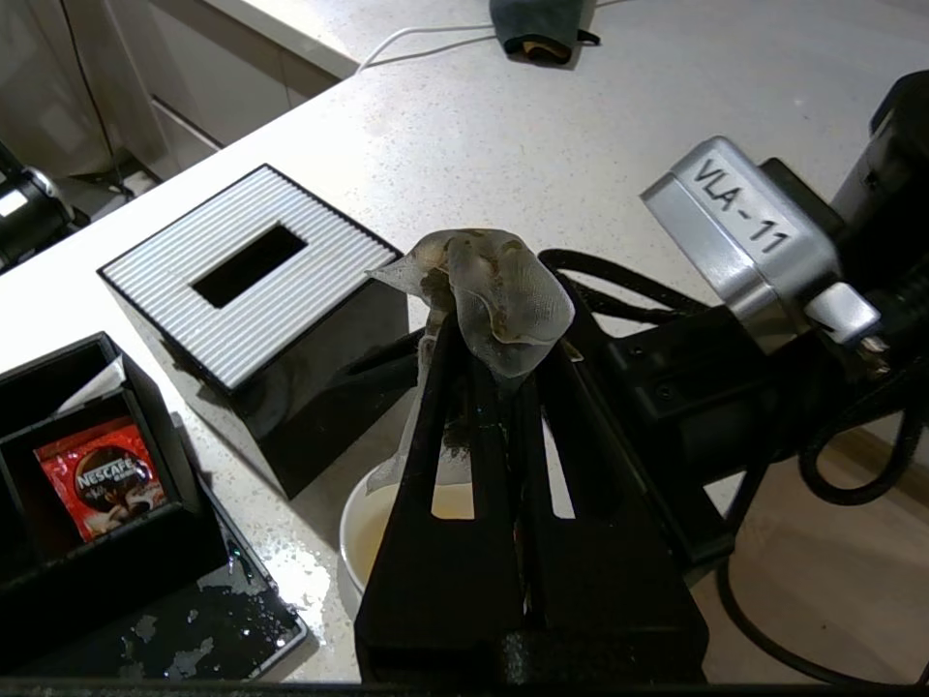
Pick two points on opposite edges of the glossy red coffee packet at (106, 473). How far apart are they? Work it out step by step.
Actual size ≈ 6.1 cm
Edge pixels: (59, 496), (148, 454)
Size in the image = √((148 - 59)² + (496 - 454)²) = 98 px
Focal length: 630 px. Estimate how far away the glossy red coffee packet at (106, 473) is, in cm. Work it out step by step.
Depth = focal length · actual size / size in the image = 630 · 6.1 / 98 = 39.2 cm
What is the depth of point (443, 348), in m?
0.120
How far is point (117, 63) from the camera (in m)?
1.288
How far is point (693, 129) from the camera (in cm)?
70.0
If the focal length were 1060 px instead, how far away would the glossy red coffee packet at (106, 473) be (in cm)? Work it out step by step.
Depth = focal length · actual size / size in the image = 1060 · 6.1 / 98 = 66.0 cm
